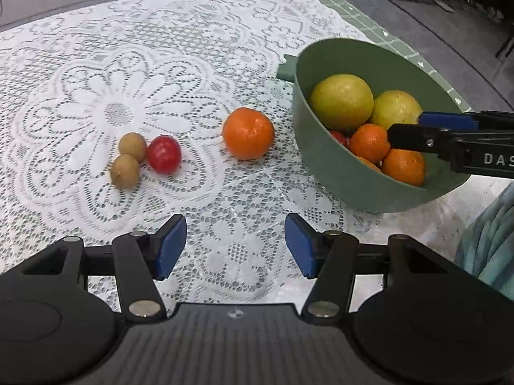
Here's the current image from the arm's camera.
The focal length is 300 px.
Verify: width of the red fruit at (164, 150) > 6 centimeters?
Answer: No
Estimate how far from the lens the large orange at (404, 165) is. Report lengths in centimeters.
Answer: Approximately 25.7 centimeters
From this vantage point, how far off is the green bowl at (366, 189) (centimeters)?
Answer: Approximately 21.4 centimeters
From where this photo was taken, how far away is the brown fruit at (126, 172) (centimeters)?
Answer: Approximately 23.1 centimeters
